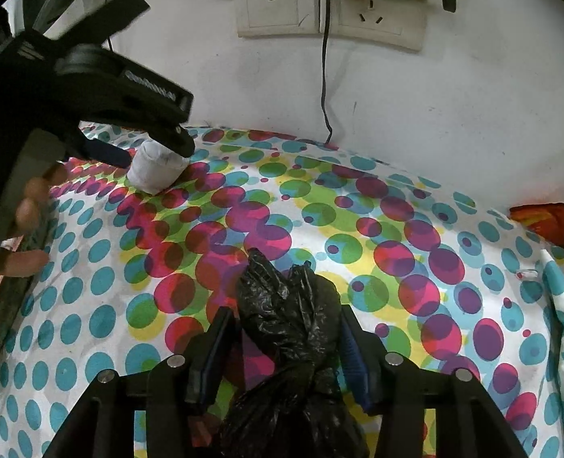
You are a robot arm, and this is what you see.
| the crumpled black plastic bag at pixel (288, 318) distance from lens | 4 inches |
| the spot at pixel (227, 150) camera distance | 10 inches |
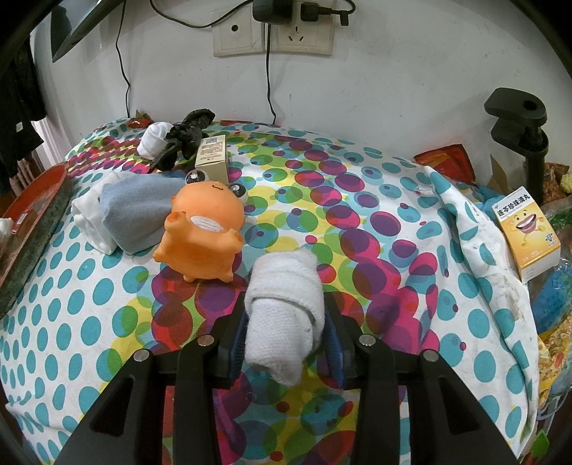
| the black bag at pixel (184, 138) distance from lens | 7 inches |
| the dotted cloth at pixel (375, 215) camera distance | 7 inches |
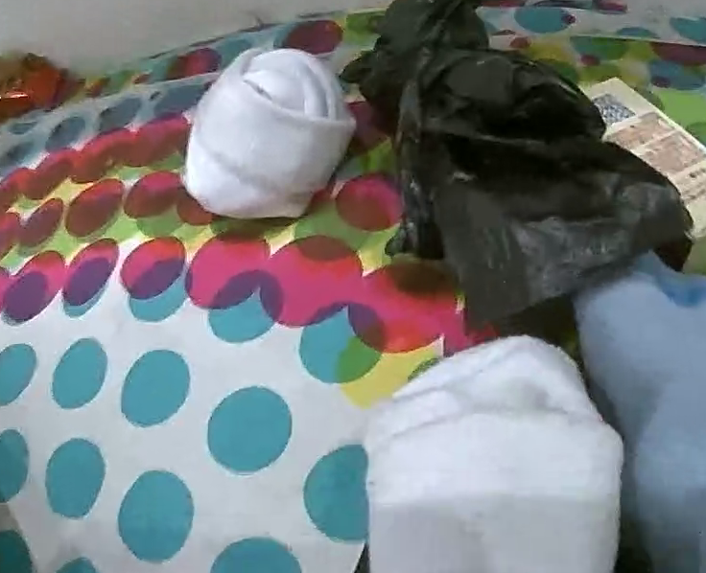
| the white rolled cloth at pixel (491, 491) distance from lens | 3 inches |
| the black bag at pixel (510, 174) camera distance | 5 inches |
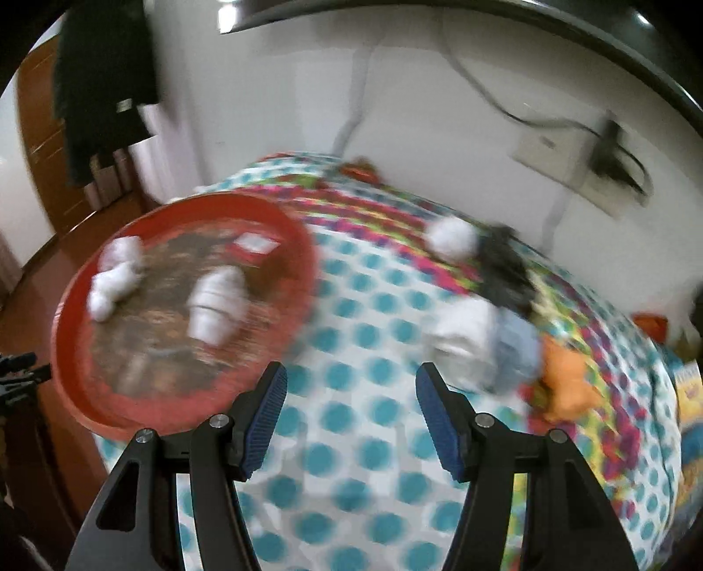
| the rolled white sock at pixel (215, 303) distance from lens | 8 inches |
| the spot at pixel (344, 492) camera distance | 6 inches |
